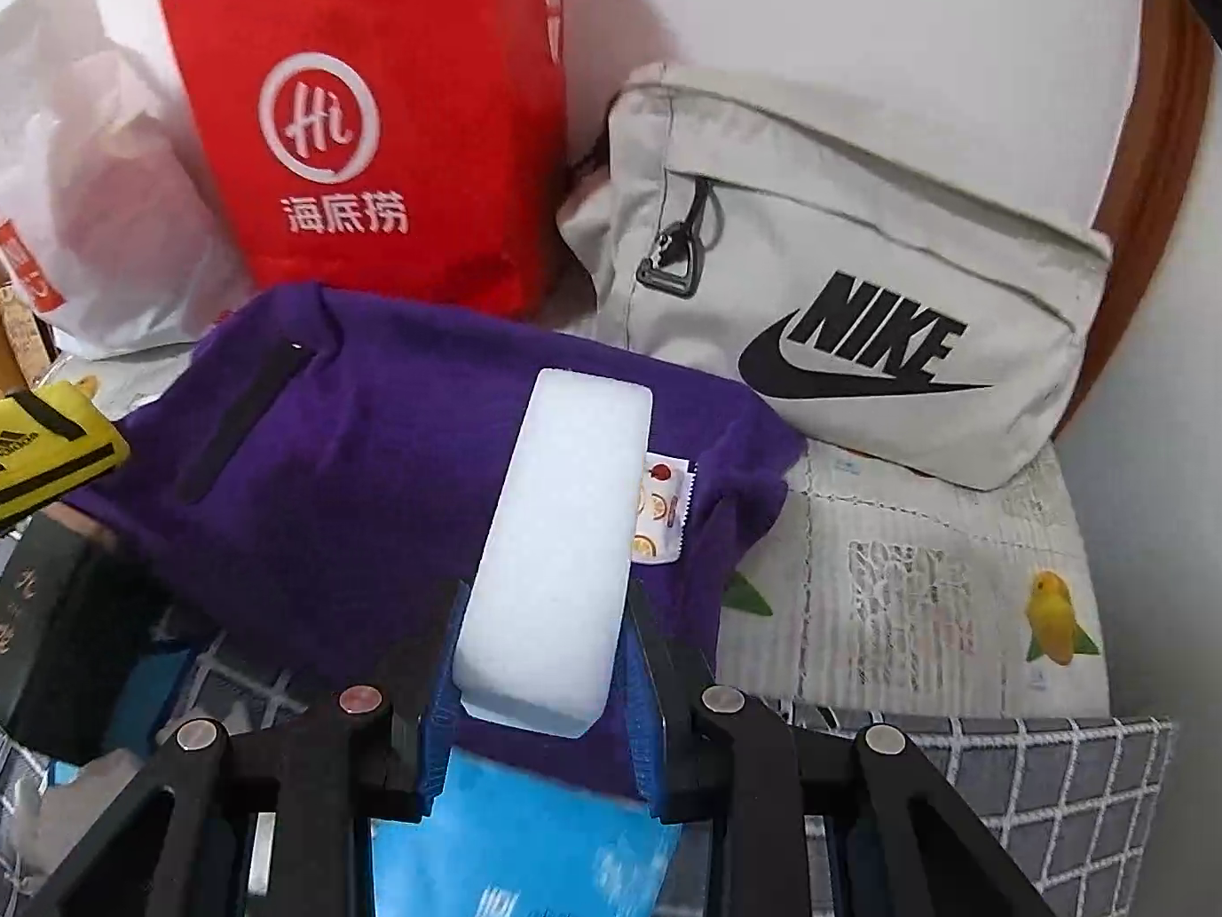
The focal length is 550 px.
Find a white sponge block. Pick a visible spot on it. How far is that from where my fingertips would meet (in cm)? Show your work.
Where the fingertips would meet: pixel (545, 607), depth ≈ 12.9 cm
White sponge block: pixel (537, 644), depth ≈ 9.6 cm
Ahead = object depth - fingertip depth = 9.6 - 12.9 = -3.3 cm
Right of the fingertips ≈ -0.2 cm
Down from the fingertips ≈ -0.2 cm
Total distance = sqrt(ahead^2 + right^2 + down^2) = sqrt((-3.3)^2 + (-0.2)^2 + (-0.2)^2) = 3.3 cm
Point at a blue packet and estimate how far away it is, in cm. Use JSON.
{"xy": [522, 896], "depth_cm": 11.6}
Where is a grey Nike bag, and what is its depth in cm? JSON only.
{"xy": [803, 243], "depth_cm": 22.8}
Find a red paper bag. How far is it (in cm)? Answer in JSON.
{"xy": [374, 75], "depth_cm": 22.4}
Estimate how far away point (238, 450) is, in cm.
29.7
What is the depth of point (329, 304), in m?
0.339
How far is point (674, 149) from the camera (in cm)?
24.5
